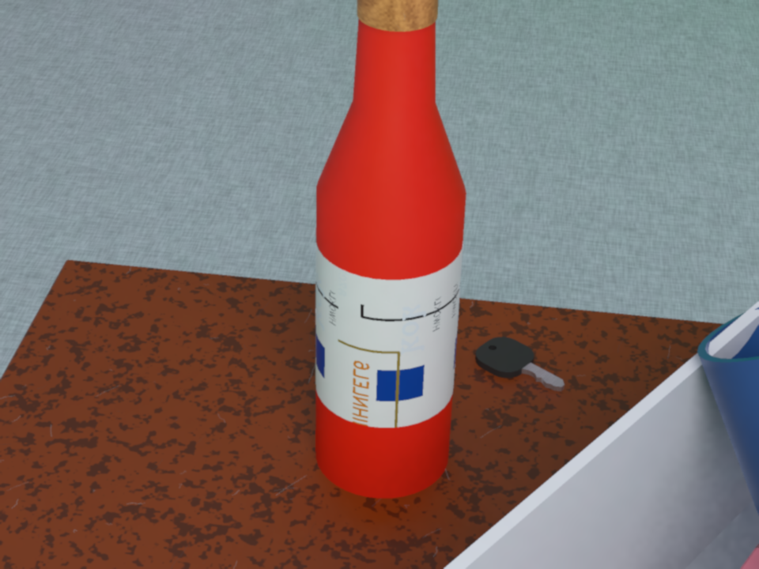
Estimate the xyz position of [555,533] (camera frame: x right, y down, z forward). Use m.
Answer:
(0.058, 0.083, 0.501)

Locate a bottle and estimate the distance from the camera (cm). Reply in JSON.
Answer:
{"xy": [388, 265], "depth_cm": 58.8}

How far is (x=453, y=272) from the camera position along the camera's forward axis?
608 millimetres

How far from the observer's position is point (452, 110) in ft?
8.653

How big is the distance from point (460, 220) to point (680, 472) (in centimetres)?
12.9

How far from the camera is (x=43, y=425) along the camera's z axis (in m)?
0.692

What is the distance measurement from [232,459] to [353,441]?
6.5cm

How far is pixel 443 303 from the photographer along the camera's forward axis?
610 millimetres

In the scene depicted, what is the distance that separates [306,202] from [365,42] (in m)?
1.818

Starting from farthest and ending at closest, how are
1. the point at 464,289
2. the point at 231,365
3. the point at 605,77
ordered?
the point at 605,77 > the point at 464,289 > the point at 231,365

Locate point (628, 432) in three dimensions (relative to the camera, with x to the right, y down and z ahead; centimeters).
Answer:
(8.5, 5.1, 51.6)

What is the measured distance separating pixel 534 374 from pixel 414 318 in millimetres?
141

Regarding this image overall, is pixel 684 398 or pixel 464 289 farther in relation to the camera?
pixel 464 289

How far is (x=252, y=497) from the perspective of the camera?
65.6cm

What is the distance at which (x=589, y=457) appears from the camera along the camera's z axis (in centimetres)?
50.1

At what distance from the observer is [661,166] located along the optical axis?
249.4cm

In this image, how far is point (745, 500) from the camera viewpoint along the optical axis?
65.0 cm

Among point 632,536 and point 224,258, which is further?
point 224,258
